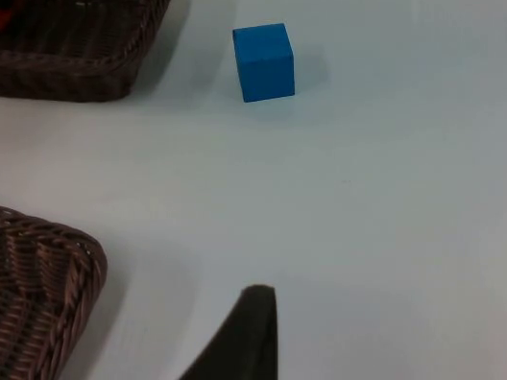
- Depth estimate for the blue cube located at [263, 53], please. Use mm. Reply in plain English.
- Looking through the camera, the blue cube located at [263, 53] is about 515 mm away.
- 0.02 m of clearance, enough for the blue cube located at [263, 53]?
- No
